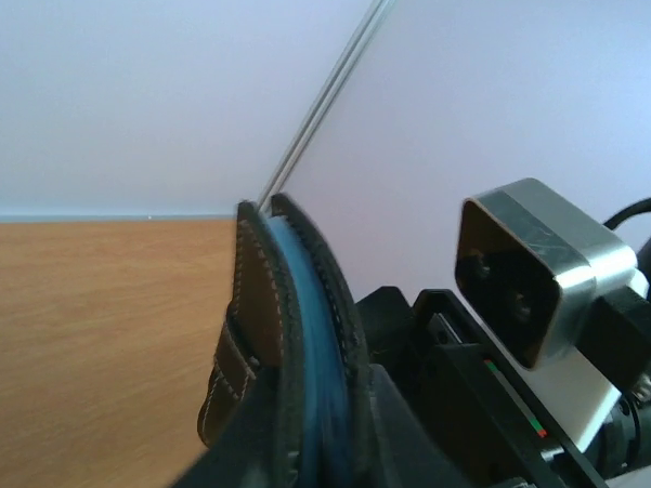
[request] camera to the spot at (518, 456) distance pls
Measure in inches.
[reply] 5.0 in
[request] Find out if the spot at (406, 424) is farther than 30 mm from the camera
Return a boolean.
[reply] true
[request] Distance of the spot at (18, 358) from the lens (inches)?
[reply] 17.0 in
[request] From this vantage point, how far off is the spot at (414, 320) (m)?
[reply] 0.174 m
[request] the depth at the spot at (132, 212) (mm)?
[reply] 765 mm
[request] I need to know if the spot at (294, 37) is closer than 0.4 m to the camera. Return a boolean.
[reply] false
